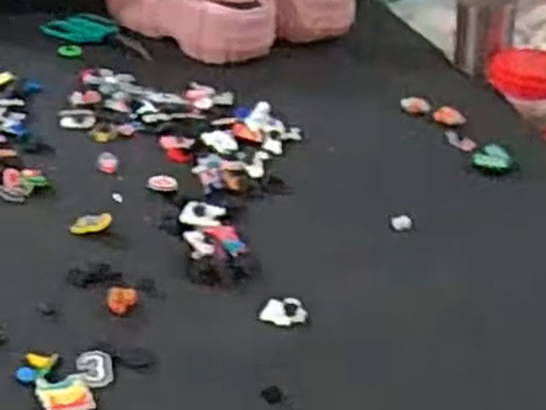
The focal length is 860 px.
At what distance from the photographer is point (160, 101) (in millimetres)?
842

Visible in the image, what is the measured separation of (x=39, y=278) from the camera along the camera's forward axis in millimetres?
601

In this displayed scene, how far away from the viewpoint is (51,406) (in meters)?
0.492

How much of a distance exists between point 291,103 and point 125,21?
26.3 centimetres

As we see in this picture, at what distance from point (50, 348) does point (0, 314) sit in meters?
0.047

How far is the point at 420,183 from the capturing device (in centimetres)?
76.0

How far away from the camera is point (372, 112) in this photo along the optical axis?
2.814 feet

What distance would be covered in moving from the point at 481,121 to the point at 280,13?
0.857ft

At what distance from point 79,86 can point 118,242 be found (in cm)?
27.9

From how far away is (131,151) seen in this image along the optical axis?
763 mm

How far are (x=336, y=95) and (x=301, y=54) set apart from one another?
0.416 feet

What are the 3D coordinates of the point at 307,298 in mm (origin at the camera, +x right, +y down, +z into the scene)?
(23, 66, 608)

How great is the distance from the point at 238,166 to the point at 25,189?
184 millimetres

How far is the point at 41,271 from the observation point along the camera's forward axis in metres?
0.608

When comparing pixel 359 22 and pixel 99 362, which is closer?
pixel 99 362

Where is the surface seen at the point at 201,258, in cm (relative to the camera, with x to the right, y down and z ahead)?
(-5.2, 3.8, 62.1)

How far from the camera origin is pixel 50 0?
3.538ft

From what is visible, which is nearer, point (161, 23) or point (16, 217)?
point (16, 217)

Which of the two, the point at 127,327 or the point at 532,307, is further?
the point at 532,307

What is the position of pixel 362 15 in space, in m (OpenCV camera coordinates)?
(0.114, -0.244, 1.114)

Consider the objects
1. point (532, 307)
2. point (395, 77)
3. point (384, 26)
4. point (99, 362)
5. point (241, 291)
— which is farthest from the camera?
point (384, 26)

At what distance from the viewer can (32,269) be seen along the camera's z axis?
60.9cm

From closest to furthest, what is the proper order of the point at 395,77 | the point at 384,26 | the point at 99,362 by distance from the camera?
the point at 99,362 → the point at 395,77 → the point at 384,26
